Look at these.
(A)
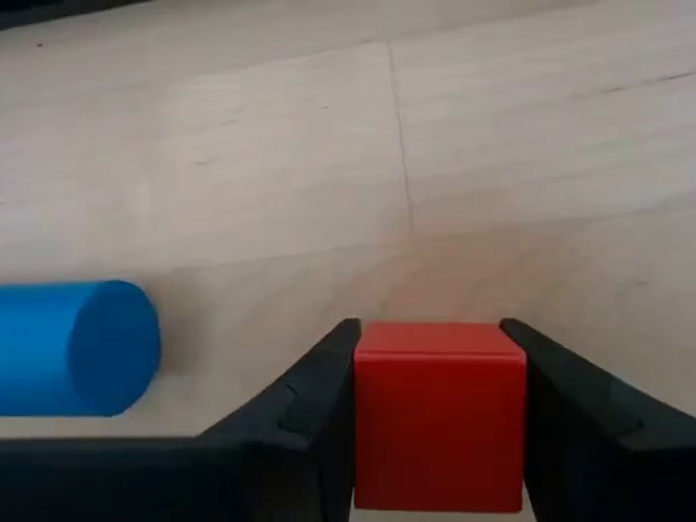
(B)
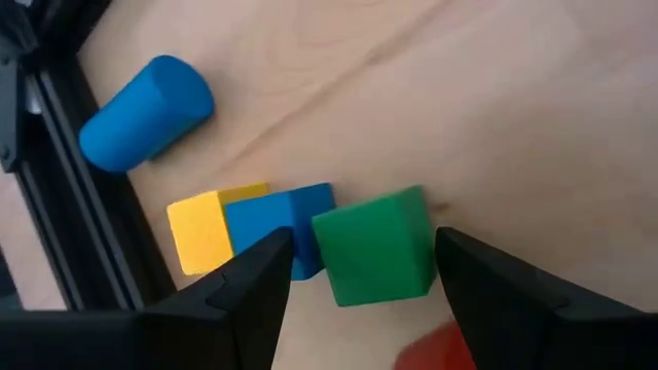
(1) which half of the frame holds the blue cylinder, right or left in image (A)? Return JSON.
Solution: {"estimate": "left"}
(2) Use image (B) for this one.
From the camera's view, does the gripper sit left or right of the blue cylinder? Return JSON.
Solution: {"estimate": "right"}
